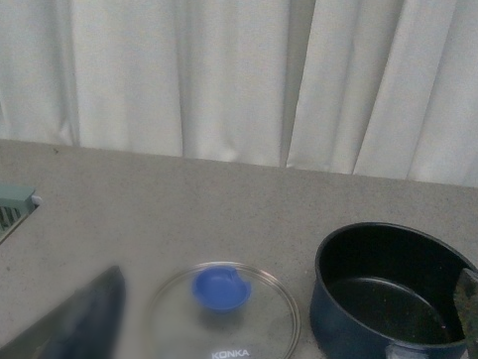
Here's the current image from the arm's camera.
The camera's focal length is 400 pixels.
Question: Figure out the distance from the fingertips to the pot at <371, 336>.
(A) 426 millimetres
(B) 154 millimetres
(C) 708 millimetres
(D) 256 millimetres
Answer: (D)

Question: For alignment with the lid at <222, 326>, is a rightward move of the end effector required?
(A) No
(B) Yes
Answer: (A)

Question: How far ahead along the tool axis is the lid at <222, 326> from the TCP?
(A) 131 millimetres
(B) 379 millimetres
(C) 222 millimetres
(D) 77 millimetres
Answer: (C)

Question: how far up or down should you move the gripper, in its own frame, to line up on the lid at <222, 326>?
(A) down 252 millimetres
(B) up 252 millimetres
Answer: (A)

